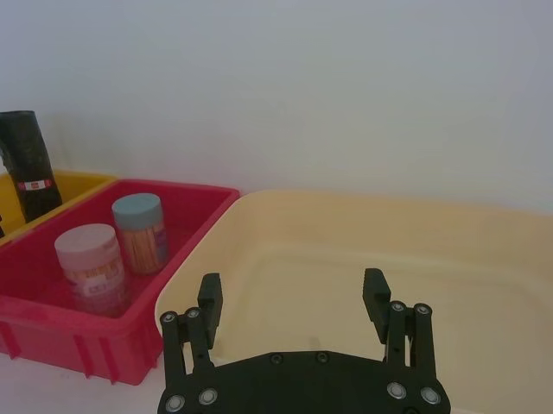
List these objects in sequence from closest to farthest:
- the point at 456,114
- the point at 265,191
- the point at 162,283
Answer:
the point at 162,283, the point at 456,114, the point at 265,191

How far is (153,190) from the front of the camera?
434 mm

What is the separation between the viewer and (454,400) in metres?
0.233

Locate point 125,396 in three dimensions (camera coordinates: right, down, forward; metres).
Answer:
(-0.112, 0.143, 0.253)

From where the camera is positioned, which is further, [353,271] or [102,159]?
[102,159]

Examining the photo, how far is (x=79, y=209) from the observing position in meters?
0.386

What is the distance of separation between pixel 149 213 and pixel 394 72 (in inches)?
11.07

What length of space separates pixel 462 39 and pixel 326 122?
143mm

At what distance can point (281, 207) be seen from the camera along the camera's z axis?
0.394 m

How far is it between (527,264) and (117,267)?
15.06 inches

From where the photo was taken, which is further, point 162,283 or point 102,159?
point 102,159

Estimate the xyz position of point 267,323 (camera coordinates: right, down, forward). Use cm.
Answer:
(-0.6, 10.6, 31.0)

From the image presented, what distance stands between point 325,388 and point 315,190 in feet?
1.022

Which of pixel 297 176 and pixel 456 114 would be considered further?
pixel 297 176

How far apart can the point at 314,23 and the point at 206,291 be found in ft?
0.921

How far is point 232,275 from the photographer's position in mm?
361

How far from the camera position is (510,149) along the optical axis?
334 mm

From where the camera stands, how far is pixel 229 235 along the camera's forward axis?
0.358 metres

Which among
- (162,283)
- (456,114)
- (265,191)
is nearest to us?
(162,283)

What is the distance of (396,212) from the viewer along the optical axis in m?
0.341

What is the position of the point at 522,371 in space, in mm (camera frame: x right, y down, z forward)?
(182, 120, 247)

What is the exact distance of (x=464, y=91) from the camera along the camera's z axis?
322 mm

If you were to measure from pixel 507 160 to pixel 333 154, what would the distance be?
175 mm
